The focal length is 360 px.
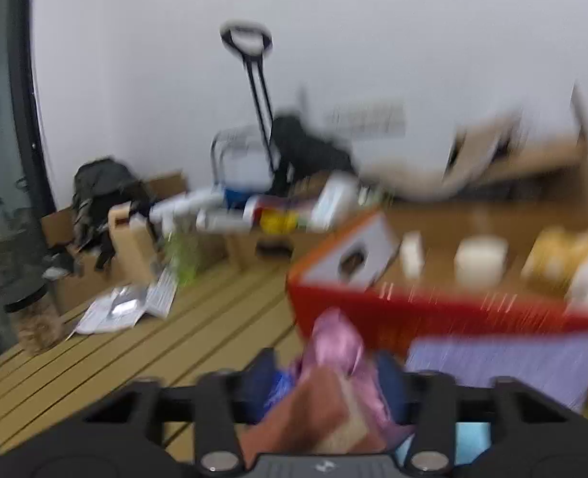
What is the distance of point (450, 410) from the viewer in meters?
0.07

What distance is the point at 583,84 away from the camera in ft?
2.00

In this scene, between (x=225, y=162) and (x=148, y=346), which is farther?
(x=225, y=162)

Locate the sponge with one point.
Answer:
(312, 416)

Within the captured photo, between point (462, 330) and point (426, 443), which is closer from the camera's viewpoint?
point (426, 443)

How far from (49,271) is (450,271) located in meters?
1.61

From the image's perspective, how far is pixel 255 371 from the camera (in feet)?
0.35

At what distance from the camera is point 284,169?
3.075 feet

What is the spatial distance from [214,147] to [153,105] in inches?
16.74

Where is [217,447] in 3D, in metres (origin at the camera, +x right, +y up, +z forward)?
(-0.016, -0.039, 0.059)

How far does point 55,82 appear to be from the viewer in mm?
1445

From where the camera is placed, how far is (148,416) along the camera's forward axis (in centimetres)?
7.0

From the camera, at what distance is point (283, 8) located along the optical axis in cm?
99.8

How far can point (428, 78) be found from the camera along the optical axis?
856mm

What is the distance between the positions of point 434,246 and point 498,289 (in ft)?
0.41

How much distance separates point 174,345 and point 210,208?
0.28 m

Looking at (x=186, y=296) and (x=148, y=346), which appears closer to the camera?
(x=148, y=346)

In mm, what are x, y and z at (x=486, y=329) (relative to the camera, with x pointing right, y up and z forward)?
(136, -63, 223)
